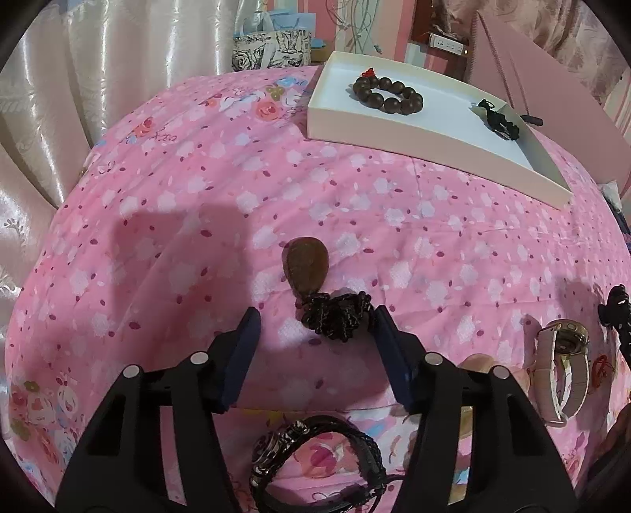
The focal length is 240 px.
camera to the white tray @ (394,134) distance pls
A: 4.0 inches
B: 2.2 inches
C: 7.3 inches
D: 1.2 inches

C

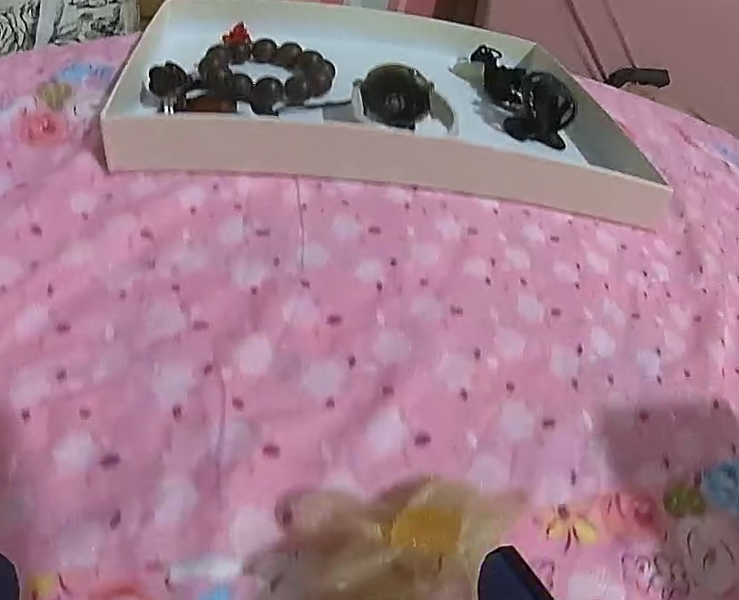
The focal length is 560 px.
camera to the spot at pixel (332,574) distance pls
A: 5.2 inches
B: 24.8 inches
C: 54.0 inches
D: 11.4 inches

A

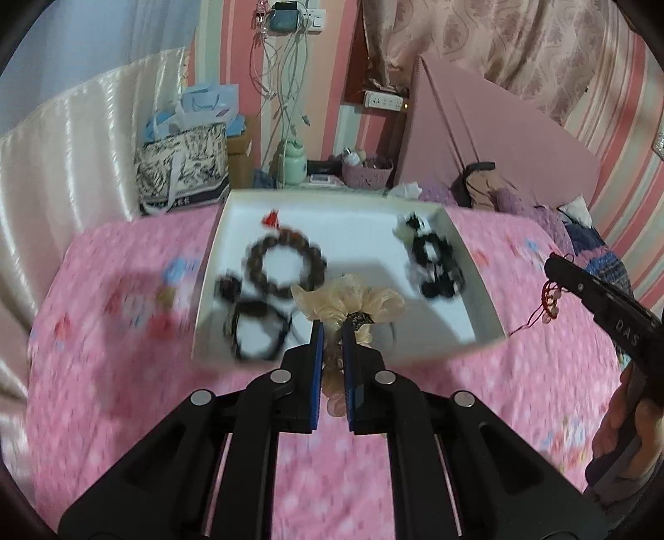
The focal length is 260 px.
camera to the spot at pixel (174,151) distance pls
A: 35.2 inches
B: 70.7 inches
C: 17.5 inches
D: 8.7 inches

C

